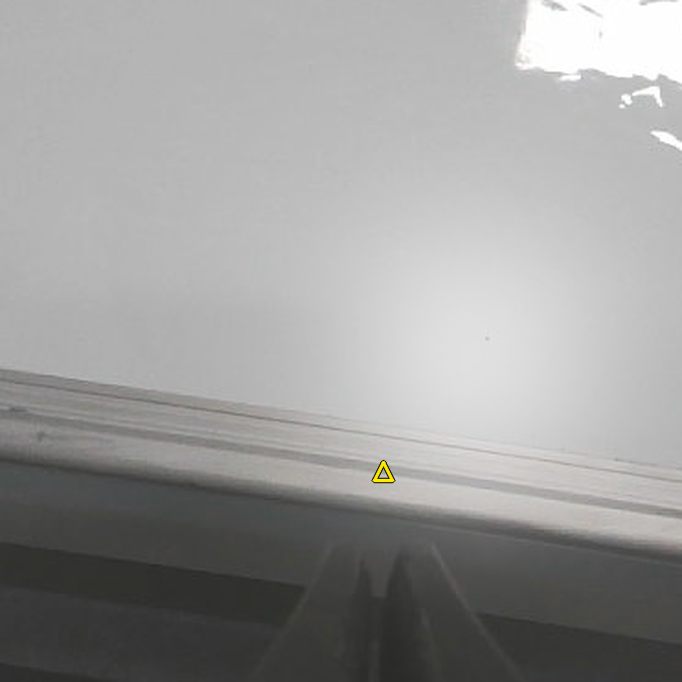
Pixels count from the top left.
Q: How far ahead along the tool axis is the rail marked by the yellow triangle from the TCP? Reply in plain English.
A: Around 8.4 centimetres to go.
